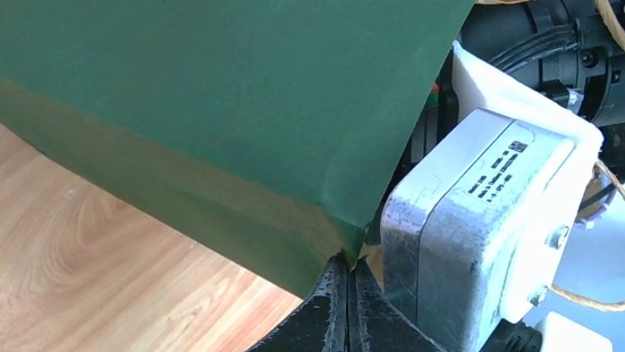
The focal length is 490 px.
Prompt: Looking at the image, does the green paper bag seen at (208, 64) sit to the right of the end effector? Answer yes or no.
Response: no

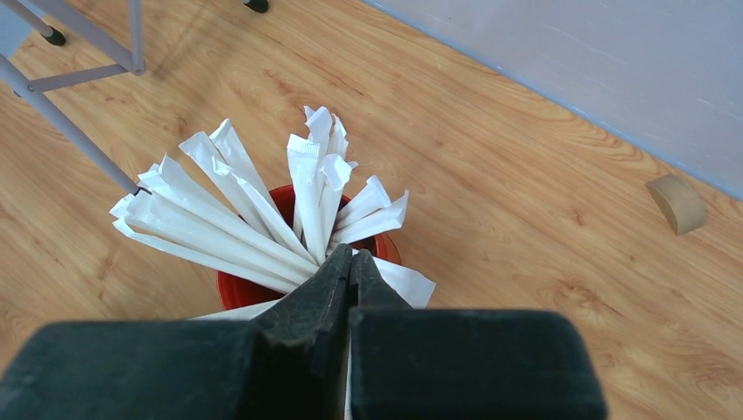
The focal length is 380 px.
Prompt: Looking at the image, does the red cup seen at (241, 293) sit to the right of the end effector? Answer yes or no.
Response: no

